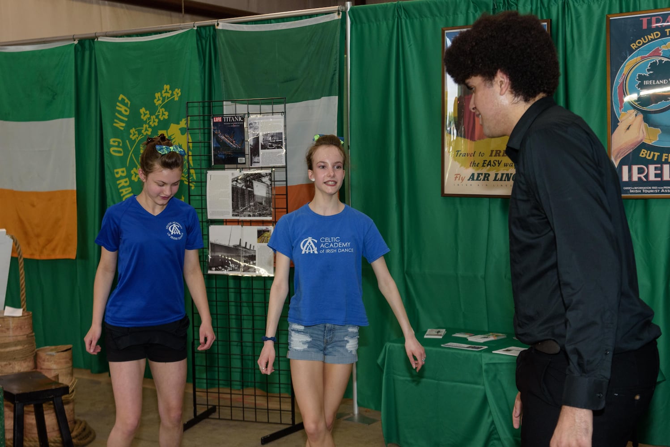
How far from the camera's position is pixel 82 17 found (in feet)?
17.4

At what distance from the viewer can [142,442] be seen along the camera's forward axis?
357 centimetres

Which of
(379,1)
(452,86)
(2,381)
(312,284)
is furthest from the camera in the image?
(379,1)

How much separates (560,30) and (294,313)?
2.13 m

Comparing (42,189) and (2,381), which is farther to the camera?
(42,189)

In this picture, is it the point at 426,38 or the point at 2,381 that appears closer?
the point at 2,381

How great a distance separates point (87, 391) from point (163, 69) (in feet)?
7.44

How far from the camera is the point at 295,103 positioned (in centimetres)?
401

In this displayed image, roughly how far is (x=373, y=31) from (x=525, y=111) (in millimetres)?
2634

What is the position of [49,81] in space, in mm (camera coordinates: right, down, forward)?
(-2061, -1027, 4723)

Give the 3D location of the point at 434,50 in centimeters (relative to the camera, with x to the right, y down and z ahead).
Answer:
(58, -100, 377)

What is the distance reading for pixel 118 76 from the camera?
14.8ft

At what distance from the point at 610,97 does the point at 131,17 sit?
13.4 ft

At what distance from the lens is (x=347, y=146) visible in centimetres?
399

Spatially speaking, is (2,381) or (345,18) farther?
(345,18)

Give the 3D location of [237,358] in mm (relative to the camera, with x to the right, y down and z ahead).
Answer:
(-651, 905, 4371)

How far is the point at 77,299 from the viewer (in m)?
4.83

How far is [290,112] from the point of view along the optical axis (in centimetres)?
402

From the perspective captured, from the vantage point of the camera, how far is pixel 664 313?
3.39 meters

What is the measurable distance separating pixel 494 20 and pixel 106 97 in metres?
3.66

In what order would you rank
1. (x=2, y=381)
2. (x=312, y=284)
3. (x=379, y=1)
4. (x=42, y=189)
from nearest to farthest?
(x=312, y=284) < (x=2, y=381) < (x=42, y=189) < (x=379, y=1)

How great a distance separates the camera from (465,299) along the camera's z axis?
3.78 metres

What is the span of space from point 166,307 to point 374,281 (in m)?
1.60
